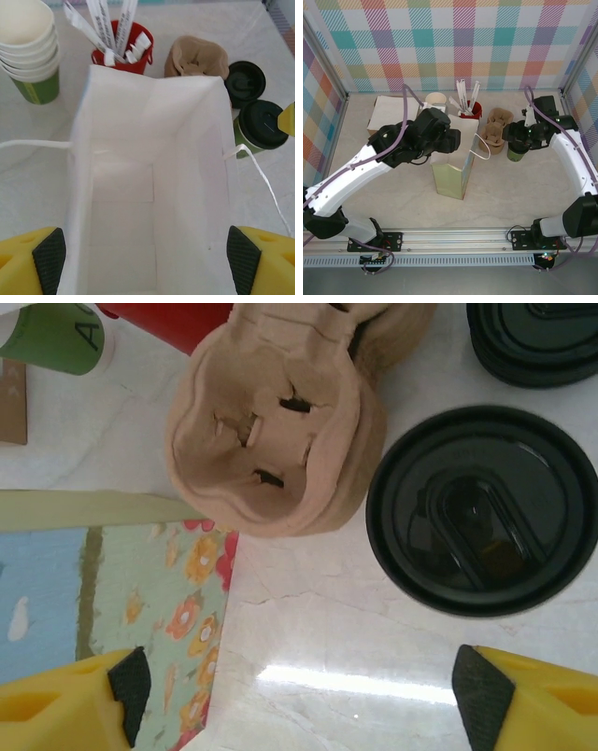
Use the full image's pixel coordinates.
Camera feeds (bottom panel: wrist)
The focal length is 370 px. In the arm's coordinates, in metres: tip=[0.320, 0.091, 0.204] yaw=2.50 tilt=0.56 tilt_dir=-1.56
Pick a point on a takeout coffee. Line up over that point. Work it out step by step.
Takeout coffee: at (481, 509)
Going straight down, the gripper lands at: (392, 569)
Gap right in the picture ≈ 0.049 m
Gap up in the picture ≈ 0.040 m
Picture right, in the arm's axes = (cos(yaw), sin(yaw)) = (cos(2.50), sin(2.50)) = (-0.801, 0.598)
Picture up, in the arm's axes = (-sin(yaw), cos(yaw)) = (-0.598, -0.801)
Move = gap right · picture right + gap up · picture up = 0.049 · (-0.801, 0.598) + 0.040 · (-0.598, -0.801) = (-0.063, -0.003) m
Goal = tip + move = (0.320, 0.091) + (-0.063, -0.003) = (0.257, 0.088) m
Length of the move = √((-0.063)² + (-0.003)²) = 0.063 m
Lined up already (within 0.02 m)? 0.063 ≥ 0.02, so no
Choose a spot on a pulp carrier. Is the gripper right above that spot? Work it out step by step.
Pulp carrier: at (275, 443)
Going straight down, the gripper lands at: (392, 569)
Gap right in the picture ≈ -0.061 m
Gap up in the picture ≈ 0.085 m
Picture right, in the arm's axes = (cos(yaw), sin(yaw)) = (cos(2.50), sin(2.50)) = (-0.801, 0.598)
Picture up, in the arm's axes = (-sin(yaw), cos(yaw)) = (-0.598, -0.801)
Move = gap right · picture right + gap up · picture up = -0.061 · (-0.801, 0.598) + 0.085 · (-0.598, -0.801) = (-0.002, -0.105) m
Goal = tip + move = (0.320, 0.091) + (-0.002, -0.105) = (0.318, -0.014) m
Length of the move = √((-0.002)² + (-0.105)²) = 0.105 m
Lined up (within 0.02 m)? 0.105 ≥ 0.02, so no
